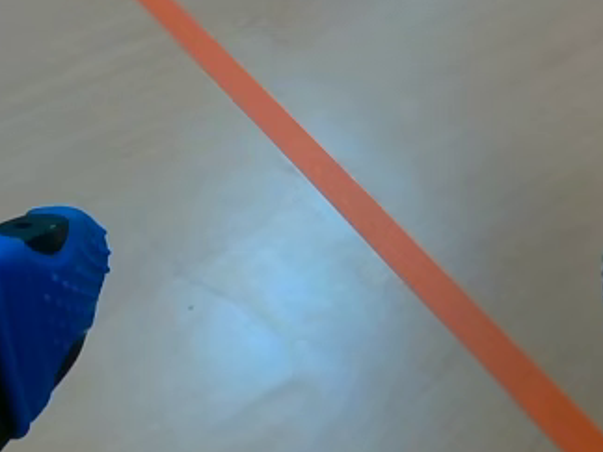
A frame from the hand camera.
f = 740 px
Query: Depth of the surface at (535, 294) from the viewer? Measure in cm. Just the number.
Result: 34.8
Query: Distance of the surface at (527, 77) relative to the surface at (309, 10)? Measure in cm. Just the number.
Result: 14.1
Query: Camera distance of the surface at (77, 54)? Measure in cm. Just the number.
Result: 43.2
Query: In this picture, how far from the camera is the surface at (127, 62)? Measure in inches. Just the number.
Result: 16.9
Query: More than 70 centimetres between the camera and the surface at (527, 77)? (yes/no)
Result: no
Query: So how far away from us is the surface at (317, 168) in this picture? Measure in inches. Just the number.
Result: 15.3
